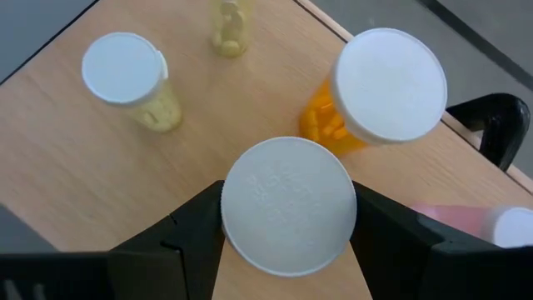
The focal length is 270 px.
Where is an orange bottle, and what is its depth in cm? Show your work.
Pixel: (379, 95)
Endpoints: (332, 70), (427, 132)
Size in pixels = √((427 - 332)² + (132 - 70)²) = 113 px
Physical size ≈ 4.1 cm
Depth = focal length · physical size / size in pixels = 270 · 4.1 / 113 = 9.8 cm
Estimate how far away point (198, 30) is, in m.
0.162
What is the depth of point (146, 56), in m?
0.095
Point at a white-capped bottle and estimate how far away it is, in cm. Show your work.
Pixel: (288, 205)
Endpoints: (288, 137), (288, 276)
Size in pixels = 276 - 137 = 139 px
Physical size ≈ 4.3 cm
Depth = focal length · physical size / size in pixels = 270 · 4.3 / 139 = 8.4 cm
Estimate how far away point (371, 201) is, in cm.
8.4
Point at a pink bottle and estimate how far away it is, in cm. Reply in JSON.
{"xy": [488, 225], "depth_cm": 10.3}
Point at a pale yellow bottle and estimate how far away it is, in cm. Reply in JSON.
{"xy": [133, 79], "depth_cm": 9.3}
